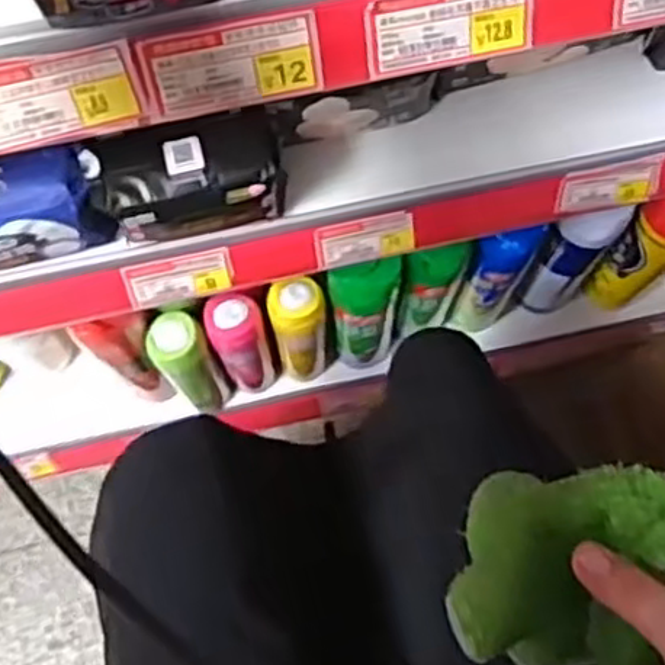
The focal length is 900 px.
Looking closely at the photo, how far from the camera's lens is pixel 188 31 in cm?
35.7

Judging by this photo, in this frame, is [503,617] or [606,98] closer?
[503,617]

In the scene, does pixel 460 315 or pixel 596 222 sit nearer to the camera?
pixel 596 222

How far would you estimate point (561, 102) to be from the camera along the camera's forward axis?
2.235 ft

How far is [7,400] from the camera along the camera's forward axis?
958mm

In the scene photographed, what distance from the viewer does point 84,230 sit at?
56.3 centimetres

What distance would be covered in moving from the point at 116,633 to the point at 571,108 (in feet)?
1.602

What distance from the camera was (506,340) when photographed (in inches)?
40.34

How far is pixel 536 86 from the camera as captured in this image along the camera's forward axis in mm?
672

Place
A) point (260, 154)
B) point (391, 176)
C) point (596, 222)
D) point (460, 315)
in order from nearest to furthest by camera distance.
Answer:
point (260, 154) → point (391, 176) → point (596, 222) → point (460, 315)

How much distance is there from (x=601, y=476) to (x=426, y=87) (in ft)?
0.921

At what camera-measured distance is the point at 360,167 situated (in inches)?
24.76

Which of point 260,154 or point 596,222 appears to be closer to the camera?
point 260,154

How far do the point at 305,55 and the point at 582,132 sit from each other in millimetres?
382

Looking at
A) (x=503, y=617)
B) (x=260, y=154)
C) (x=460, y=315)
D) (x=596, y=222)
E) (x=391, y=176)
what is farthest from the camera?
(x=460, y=315)

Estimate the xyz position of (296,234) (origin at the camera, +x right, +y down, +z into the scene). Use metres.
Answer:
(-0.024, -0.068, 0.619)

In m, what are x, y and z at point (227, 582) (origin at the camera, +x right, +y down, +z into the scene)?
(-0.066, 0.155, 0.598)

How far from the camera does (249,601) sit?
594 millimetres

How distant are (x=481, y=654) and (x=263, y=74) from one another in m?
0.293

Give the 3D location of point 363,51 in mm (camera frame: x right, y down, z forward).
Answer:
(14, -122, 379)

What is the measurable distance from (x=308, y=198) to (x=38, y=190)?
0.607ft

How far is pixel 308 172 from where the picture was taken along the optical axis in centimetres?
62.5

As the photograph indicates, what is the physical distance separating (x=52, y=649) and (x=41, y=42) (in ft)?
2.765
